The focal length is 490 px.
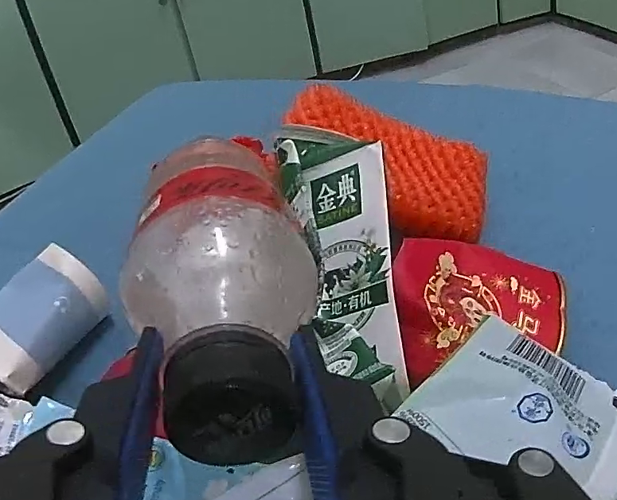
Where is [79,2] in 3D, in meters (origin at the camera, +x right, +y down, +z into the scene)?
(-0.648, -0.722, 1.176)

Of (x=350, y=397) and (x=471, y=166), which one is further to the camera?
(x=471, y=166)

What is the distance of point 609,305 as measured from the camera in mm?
209

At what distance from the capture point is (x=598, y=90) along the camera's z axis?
1450 millimetres

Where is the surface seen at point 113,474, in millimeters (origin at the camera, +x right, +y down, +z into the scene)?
(-31, 39, 72)

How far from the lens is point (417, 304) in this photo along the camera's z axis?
0.184m

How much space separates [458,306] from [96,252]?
24.0cm

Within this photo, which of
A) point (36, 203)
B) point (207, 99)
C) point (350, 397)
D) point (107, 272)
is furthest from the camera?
point (207, 99)

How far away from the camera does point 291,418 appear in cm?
10.1

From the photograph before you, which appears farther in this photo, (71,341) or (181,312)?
(71,341)

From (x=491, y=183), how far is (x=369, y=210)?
0.140 meters

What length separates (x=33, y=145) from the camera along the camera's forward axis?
1.345 metres

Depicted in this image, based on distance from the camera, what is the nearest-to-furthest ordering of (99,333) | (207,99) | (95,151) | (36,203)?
1. (99,333)
2. (36,203)
3. (95,151)
4. (207,99)

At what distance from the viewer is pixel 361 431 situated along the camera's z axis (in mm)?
89

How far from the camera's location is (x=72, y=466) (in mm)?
71

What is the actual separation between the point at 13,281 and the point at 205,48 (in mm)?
1375

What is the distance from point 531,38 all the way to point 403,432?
228.1 cm

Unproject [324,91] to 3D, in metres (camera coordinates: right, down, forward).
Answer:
(0.011, -0.091, 0.272)

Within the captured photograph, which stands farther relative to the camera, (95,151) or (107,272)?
(95,151)

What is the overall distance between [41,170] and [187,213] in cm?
153.1

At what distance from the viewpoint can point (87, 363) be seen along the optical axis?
9.24 inches

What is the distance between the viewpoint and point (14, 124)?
1277mm

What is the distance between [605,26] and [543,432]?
7.655ft
